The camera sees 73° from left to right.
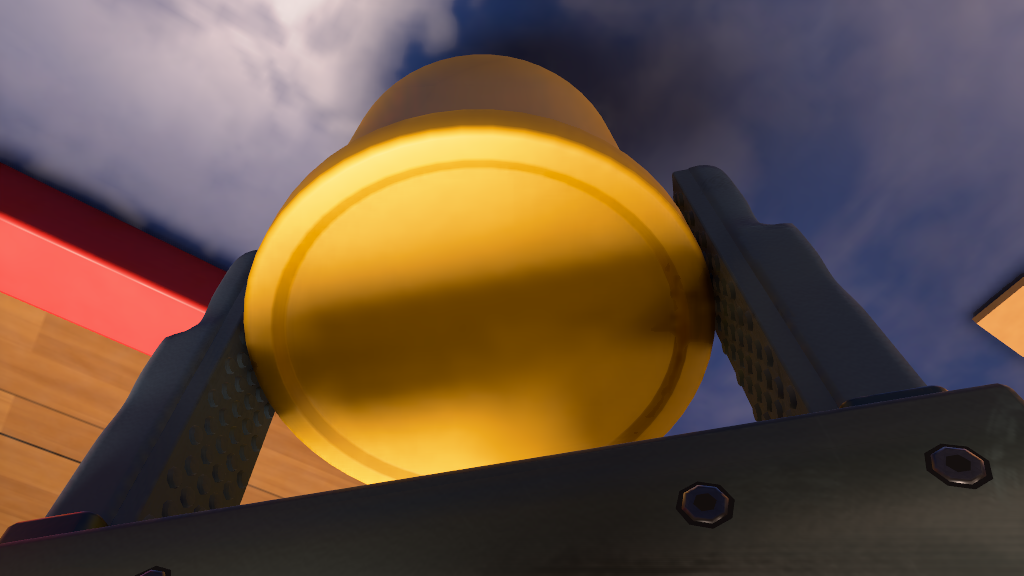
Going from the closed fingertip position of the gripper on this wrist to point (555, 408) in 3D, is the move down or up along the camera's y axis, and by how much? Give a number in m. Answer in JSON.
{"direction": "down", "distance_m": 0.032}

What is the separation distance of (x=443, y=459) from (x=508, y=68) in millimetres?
85

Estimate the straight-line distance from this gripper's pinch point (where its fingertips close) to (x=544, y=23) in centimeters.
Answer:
9.0

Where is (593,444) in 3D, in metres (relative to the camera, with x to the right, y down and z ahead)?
(0.017, 0.032, 0.140)

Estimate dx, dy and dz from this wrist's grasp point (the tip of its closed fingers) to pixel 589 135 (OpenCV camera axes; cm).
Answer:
(1.9, -1.6, -4.2)

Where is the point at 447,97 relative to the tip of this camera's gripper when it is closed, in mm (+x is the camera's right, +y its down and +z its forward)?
(-5, -28, -21)

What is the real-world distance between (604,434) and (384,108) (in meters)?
0.081

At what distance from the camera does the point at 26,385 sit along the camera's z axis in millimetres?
1303

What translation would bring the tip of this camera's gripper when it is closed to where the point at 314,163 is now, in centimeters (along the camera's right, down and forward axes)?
(-5.8, -3.2, 7.5)

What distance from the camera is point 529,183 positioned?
0.109 metres

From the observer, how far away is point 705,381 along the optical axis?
0.283m

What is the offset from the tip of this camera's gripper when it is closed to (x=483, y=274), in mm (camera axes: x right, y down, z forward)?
(2, 6, -35)

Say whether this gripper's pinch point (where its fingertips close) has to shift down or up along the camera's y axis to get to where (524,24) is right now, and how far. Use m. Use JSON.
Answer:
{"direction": "up", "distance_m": 0.070}

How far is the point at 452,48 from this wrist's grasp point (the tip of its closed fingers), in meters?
0.086

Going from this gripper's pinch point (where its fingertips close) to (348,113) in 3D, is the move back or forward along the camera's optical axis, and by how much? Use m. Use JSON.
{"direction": "forward", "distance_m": 0.067}

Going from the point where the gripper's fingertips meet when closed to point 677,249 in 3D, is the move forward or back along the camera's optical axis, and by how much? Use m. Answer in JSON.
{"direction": "back", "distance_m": 0.039}

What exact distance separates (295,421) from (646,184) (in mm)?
79

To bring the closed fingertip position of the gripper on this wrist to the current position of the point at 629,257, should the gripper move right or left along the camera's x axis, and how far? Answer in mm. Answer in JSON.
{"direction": "right", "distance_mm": 27}

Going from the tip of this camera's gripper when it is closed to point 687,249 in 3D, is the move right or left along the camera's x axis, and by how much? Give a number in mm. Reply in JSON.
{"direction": "right", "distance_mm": 36}

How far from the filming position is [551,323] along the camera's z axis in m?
0.123
